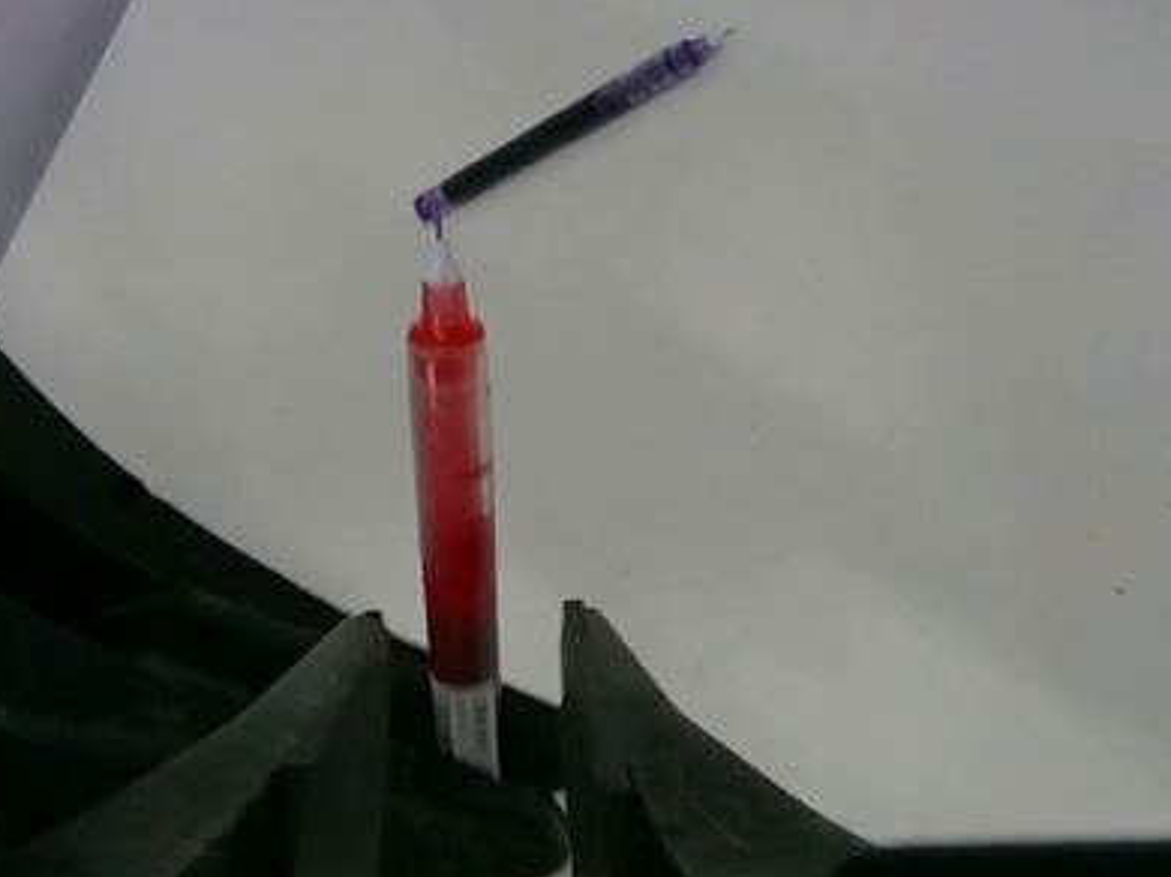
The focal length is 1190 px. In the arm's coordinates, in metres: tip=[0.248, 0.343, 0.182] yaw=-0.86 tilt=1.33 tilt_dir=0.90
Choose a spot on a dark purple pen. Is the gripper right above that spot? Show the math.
Dark purple pen: at (686, 55)
Spot straight below the gripper: (929, 778)
Error right in the image ≈ -0.035 m
Error up in the image ≈ 0.212 m
Image right, in the arm's axes = (cos(yaw), sin(yaw)) = (cos(-0.86), sin(-0.86)) = (0.652, -0.758)
Image up, in the arm's axes = (-sin(yaw), cos(yaw)) = (0.758, 0.652)
Move = error right * image right + error up * image up = -0.035 * (0.652, -0.758) + 0.212 * (0.758, 0.652) = (0.138, 0.165) m
New position = tip + move = (0.248, 0.343) + (0.138, 0.165) = (0.386, 0.508) m
Length of the move = sqrt(0.138^2 + 0.165^2) = 0.215 m
Lined up (within 0.02 m)? 0.215 >= 0.02, so no
